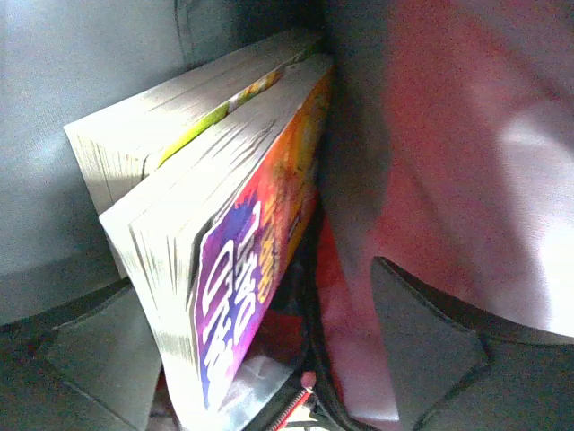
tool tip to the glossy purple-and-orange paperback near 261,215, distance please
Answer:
The glossy purple-and-orange paperback near 261,215 is 1.0 inches away.
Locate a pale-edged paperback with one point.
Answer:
161,134
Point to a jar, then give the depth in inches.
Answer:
I can't answer that: there isn't a jar in the photo.
